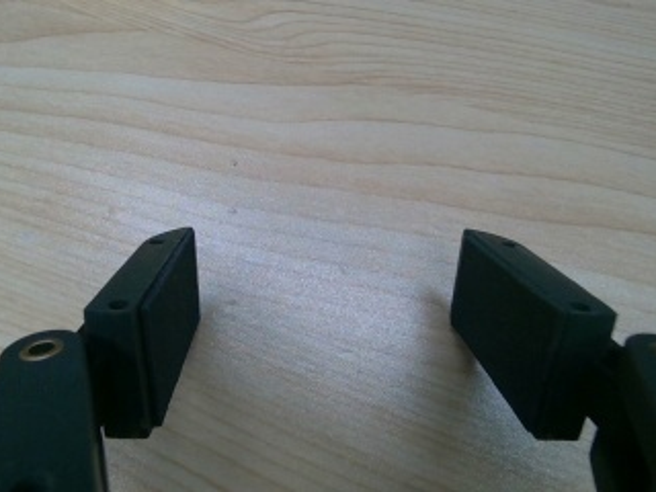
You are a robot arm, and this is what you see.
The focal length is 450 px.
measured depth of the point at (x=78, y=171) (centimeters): 12.2
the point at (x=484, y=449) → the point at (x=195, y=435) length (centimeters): 6.2
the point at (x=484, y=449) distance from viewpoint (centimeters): 9.7
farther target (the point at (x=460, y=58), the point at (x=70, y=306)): point at (x=460, y=58)
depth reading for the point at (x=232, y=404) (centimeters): 9.7
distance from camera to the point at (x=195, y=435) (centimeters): 9.3
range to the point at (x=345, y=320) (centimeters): 10.9
